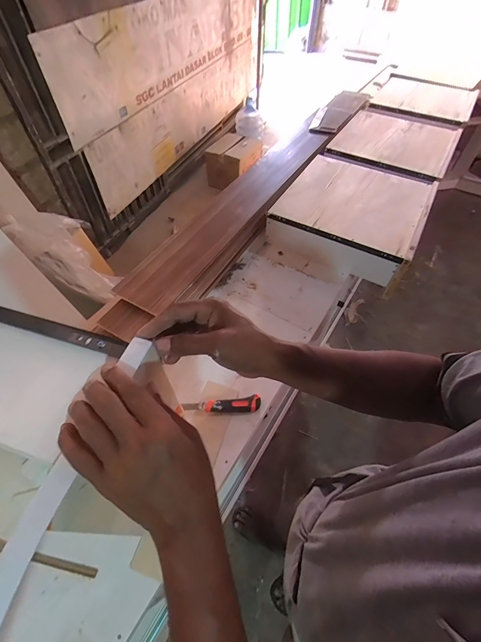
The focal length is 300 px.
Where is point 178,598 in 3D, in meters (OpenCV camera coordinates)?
(-0.047, 0.210, 0.228)

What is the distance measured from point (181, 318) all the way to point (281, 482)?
4.306 ft

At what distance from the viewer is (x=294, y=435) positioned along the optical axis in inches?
58.72

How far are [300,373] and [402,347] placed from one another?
1.860 m

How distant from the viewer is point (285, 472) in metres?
1.410

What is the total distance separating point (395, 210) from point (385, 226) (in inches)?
3.37

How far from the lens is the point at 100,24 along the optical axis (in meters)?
1.745

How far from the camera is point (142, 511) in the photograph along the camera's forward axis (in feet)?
0.778

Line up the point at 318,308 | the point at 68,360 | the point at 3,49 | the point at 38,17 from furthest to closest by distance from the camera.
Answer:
the point at 38,17
the point at 3,49
the point at 318,308
the point at 68,360

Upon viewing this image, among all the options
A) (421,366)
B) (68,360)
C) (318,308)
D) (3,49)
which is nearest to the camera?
(68,360)

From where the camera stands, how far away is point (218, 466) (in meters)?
0.689

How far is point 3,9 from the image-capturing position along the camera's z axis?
131.2 centimetres

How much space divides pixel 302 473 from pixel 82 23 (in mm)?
2623

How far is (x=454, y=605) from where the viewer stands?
0.197m

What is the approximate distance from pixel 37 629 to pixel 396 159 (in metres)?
1.727

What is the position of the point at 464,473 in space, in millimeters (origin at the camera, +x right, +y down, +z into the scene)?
(178, 121, 239)

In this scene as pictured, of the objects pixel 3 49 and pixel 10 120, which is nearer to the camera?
pixel 3 49

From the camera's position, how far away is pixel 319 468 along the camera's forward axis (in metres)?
1.442

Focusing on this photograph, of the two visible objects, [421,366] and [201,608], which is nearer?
[201,608]

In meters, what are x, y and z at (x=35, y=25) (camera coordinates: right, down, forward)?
(-1.018, -1.470, 1.496)

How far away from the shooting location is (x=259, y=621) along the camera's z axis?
42.97 inches

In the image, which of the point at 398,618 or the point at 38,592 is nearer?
the point at 398,618

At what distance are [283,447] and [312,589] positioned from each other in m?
1.180
